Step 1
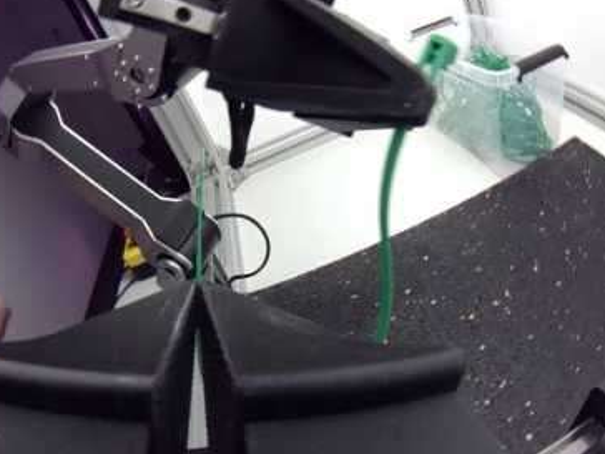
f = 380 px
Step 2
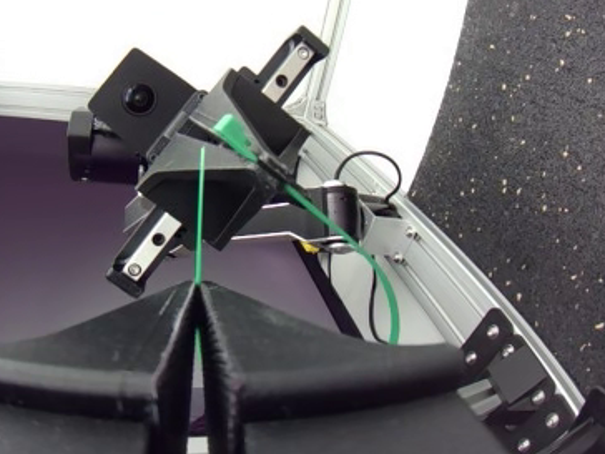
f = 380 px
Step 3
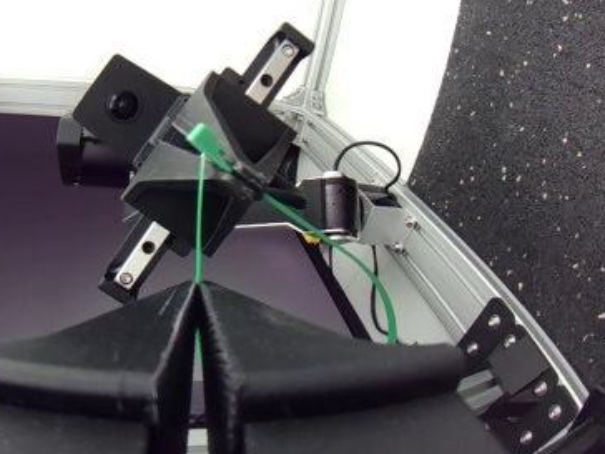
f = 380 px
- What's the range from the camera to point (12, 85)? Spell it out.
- fifty-two centimetres
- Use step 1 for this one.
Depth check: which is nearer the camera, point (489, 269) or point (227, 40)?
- point (227, 40)
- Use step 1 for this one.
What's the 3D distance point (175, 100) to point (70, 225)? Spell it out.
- one hundred thirty-nine centimetres
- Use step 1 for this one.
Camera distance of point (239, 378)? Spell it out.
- four centimetres
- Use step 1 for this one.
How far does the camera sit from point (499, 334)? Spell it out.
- thirty-four centimetres
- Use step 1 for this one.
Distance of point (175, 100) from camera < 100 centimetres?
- yes
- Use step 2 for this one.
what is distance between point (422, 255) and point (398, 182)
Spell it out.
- twelve centimetres
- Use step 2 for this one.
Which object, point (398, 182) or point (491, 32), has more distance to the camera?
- point (398, 182)
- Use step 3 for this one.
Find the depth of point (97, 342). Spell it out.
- five centimetres
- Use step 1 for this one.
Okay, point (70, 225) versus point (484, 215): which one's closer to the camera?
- point (484, 215)
